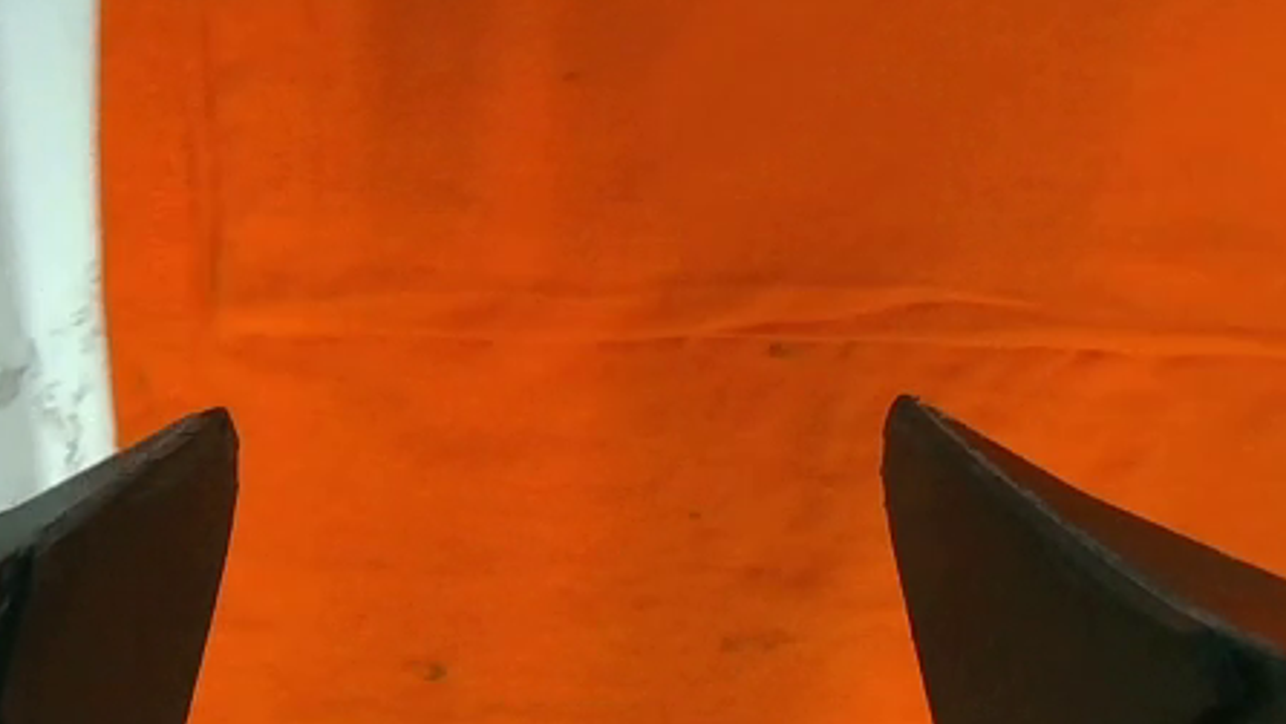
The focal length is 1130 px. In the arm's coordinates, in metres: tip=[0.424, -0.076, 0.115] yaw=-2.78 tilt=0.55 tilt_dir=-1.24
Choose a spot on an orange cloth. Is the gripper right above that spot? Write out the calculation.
Orange cloth: pixel (612, 105)
Going straight down, the gripper lands at: (550, 233)
Offset right in the image ≈ 0.013 m
Offset up in the image ≈ 0.028 m
Image right, in the arm's axes = (cos(yaw), sin(yaw)) = (cos(-2.78), sin(-2.78)) = (-0.935, -0.354)
Image up, in the arm's axes = (-sin(yaw), cos(yaw)) = (0.354, -0.935)
Move = offset right * image right + offset up * image up = 0.013 * (-0.935, -0.354) + 0.028 * (0.354, -0.935) = (-0.002, -0.031) m
Goal = tip + move = (0.424, -0.076) + (-0.002, -0.031) = (0.422, -0.107) m
Distance to move = sqrt((-0.002)^2 + (-0.031)^2) = 0.031 m
Lined up (within 0.02 m)? 0.031 >= 0.02, so no
